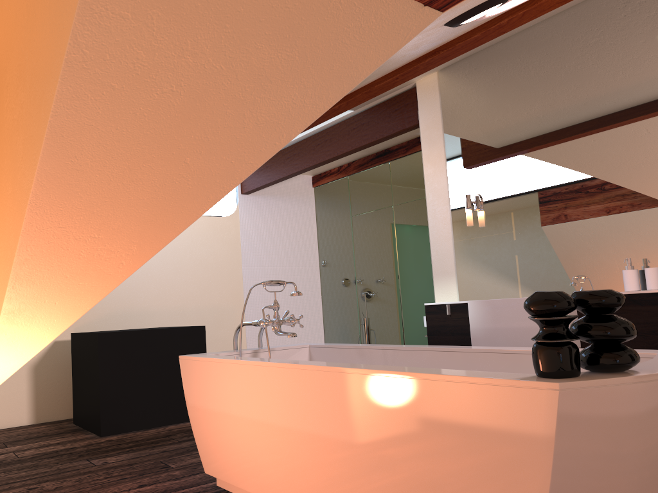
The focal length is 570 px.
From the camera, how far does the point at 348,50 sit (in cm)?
140

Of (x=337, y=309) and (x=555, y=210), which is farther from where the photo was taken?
(x=337, y=309)

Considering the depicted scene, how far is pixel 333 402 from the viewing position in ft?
6.25

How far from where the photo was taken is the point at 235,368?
7.98 ft

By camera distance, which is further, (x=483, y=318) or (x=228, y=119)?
(x=483, y=318)

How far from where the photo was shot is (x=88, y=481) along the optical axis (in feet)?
10.1

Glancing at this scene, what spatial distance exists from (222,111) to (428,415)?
38.4 inches

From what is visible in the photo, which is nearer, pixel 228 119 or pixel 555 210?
pixel 228 119

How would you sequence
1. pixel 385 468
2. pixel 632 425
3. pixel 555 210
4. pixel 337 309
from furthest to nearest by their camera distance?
pixel 337 309 > pixel 555 210 > pixel 385 468 > pixel 632 425

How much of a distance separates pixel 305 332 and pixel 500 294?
11.3 feet

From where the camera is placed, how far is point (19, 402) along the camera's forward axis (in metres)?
4.89

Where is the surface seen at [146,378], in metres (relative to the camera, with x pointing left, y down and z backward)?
(1.43, 0.85, -4.45)

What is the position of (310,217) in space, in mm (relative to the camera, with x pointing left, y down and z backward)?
(225, -638, -6987)

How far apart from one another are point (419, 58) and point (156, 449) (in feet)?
9.47

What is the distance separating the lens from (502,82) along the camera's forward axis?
145 inches

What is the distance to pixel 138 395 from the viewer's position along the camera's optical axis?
440 centimetres

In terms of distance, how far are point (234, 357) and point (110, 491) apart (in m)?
1.06

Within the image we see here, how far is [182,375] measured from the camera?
113 inches

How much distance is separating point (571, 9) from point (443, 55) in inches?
44.7

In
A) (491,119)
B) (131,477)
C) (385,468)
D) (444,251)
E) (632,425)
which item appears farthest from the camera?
(444,251)

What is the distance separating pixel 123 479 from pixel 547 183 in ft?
9.68

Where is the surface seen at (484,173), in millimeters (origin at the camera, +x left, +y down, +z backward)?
(-1032, -634, -3769)

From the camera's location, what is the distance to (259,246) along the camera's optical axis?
21.3ft
